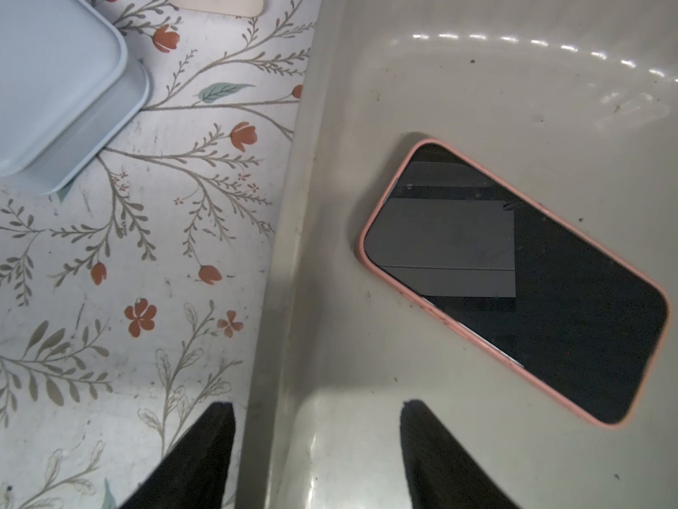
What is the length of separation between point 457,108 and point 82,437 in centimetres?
24.3

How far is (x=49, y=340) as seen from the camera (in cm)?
12.9

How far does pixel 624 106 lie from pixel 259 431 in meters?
0.228

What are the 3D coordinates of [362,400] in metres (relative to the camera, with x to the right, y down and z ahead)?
(0.011, 0.066, 0.140)

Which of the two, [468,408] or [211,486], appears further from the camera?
[468,408]

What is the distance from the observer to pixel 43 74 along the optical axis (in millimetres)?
119

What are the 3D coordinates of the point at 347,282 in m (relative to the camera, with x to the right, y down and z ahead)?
(0.004, 0.013, 0.146)

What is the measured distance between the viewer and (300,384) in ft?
0.447

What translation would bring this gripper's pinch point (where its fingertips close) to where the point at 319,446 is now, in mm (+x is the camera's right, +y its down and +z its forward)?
(-1, 35, 40)

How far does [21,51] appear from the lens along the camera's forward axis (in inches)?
4.67

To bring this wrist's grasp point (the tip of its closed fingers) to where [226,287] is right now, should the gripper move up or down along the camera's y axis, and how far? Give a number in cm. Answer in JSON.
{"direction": "up", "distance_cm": 3.4}

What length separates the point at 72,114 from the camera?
0.122 metres

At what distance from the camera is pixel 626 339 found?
0.467ft

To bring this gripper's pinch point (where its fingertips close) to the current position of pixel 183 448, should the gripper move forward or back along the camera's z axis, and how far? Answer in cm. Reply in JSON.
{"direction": "back", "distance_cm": 2.6}

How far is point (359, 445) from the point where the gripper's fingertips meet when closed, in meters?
0.057

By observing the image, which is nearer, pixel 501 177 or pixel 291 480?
pixel 291 480

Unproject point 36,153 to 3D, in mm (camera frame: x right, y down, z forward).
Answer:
(-138, -43, 117)

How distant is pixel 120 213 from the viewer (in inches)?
5.59

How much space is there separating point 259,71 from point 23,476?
8.88 inches

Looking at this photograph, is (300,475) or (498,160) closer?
(300,475)

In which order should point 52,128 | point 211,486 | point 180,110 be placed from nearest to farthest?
point 211,486, point 52,128, point 180,110

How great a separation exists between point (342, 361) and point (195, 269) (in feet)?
0.286

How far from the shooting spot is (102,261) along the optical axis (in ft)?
0.452

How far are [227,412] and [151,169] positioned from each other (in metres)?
0.127

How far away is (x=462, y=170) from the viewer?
146 millimetres

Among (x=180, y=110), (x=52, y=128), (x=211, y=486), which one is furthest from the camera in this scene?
(x=180, y=110)

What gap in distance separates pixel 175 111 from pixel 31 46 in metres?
0.063
